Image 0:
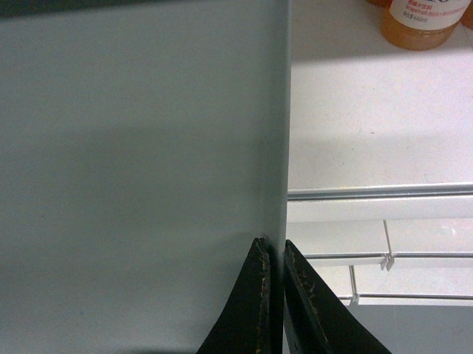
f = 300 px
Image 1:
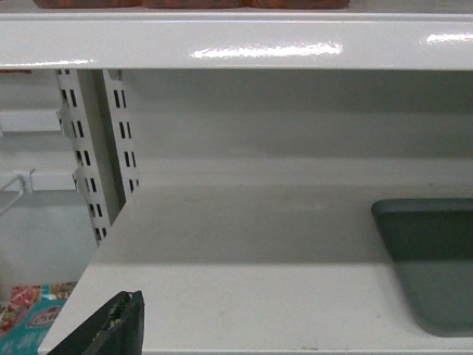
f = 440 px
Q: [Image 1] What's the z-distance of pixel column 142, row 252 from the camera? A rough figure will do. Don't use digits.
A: fifty-six centimetres
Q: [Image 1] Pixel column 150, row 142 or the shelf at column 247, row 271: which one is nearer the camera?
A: the shelf at column 247, row 271
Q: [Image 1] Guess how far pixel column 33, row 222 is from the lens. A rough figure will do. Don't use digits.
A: seventy-five centimetres
